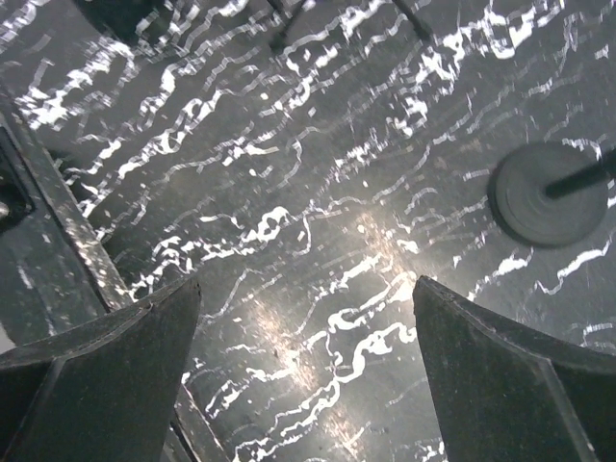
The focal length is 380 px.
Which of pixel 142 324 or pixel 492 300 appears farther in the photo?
pixel 492 300

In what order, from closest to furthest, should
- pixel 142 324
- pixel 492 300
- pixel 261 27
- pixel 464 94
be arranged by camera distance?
pixel 142 324 → pixel 492 300 → pixel 464 94 → pixel 261 27

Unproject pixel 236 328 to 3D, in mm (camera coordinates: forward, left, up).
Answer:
(411, 79, -102)

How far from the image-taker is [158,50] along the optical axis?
46.0cm

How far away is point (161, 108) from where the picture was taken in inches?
17.75

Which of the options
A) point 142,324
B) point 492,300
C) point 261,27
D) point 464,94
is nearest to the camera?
point 142,324

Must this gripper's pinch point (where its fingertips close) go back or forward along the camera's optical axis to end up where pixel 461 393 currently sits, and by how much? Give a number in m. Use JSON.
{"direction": "back", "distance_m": 0.048}

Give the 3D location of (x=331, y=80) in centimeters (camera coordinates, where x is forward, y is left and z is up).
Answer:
(42.8, -2.6, 17.5)

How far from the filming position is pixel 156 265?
1.413ft

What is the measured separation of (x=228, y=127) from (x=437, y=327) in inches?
14.87

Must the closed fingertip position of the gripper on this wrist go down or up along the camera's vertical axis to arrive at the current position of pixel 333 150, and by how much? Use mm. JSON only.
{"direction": "up", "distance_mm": 113}

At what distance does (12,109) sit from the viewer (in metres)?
0.478

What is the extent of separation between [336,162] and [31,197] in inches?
15.02

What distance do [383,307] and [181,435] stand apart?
262mm

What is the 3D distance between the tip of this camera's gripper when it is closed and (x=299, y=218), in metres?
0.269

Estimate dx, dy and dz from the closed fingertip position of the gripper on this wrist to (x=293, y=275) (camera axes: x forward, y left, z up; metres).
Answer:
(0.260, 0.015, -0.024)

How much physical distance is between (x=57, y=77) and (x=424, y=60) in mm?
452

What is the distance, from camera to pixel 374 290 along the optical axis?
1.302 ft

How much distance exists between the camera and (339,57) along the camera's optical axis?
1.409 ft

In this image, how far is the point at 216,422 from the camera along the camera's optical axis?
0.403m

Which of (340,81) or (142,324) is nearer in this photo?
(142,324)

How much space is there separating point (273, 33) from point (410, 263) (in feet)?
1.015

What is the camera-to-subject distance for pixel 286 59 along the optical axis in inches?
17.21

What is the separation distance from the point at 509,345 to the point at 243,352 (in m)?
0.361

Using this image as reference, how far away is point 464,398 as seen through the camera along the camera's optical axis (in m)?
0.099

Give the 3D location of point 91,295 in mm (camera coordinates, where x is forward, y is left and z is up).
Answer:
(442, 256, -71)

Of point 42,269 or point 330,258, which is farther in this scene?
point 42,269
